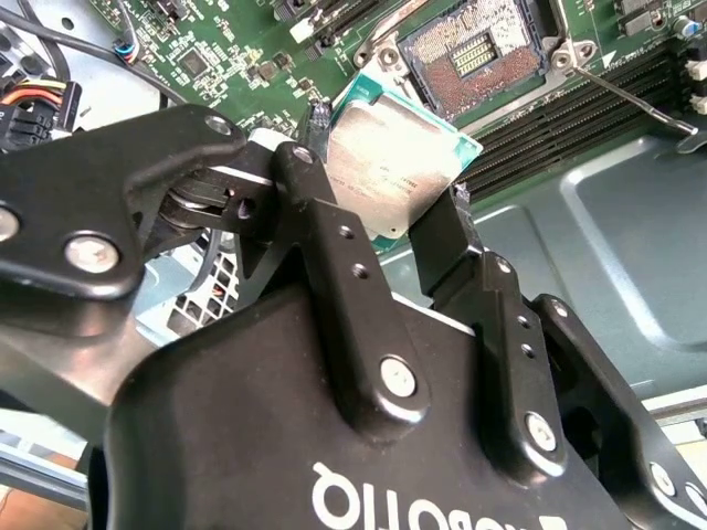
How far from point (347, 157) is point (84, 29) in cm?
16.5

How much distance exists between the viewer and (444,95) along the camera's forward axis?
225 mm

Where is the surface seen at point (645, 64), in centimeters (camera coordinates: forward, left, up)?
(21.5, -14.6, 9.9)

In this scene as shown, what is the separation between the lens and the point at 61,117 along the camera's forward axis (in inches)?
7.98

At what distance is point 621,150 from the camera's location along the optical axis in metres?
0.246

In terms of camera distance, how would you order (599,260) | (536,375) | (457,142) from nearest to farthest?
(536,375)
(457,142)
(599,260)

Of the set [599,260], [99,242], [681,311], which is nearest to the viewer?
[99,242]

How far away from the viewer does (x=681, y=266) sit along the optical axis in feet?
0.629

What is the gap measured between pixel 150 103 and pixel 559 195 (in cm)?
23.9

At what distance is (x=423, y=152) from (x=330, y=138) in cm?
3.1

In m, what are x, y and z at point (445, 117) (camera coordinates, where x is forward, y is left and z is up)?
(0.234, -0.051, 0.078)

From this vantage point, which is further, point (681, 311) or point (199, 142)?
point (681, 311)

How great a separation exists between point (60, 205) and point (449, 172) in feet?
0.382

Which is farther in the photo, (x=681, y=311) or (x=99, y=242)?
(x=681, y=311)

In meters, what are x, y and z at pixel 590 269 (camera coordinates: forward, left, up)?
(0.210, -0.116, -0.003)

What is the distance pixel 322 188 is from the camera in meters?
0.109

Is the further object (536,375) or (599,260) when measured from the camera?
(599,260)

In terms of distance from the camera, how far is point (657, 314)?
0.600 ft

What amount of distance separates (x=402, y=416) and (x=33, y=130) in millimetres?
196

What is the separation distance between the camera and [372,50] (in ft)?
0.692

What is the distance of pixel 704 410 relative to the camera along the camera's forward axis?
0.153m

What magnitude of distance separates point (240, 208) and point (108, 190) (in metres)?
0.045

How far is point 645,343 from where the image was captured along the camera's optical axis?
17.5 cm
